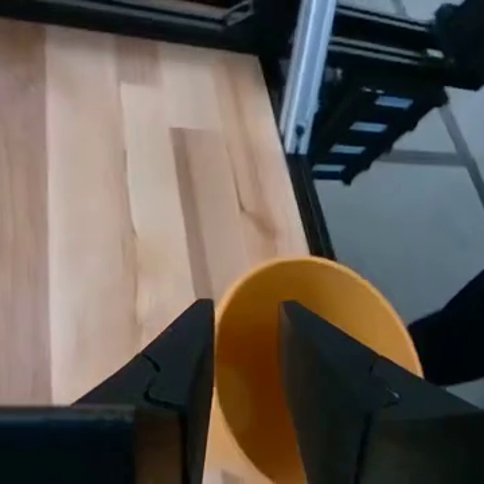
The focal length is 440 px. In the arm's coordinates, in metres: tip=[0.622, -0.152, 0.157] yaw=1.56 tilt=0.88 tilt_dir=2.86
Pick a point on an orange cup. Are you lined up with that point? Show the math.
Orange cup: at (371, 315)
Where the gripper would land if it went straight down: (144, 407)
Offset right in the image ≈ 0.061 m
Offset up in the image ≈ 0.019 m
Image right, in the arm's axes = (cos(yaw), sin(yaw)) = (cos(1.56), sin(1.56)) = (0.011, 1.000)
Image up, in the arm's axes = (-sin(yaw), cos(yaw)) = (-1.000, 0.011)
Move = offset right × image right + offset up × image up = 0.061 × (0.011, 1.000) + 0.019 × (-1.000, 0.011) = (-0.018, 0.061) m
Target = tip + move = (0.622, -0.152) + (-0.018, 0.061) = (0.604, -0.091) m
Length of the move = √((-0.018)² + 0.061²) = 0.064 m
Lined up (within 0.02 m)? 0.064 ≥ 0.02, so no
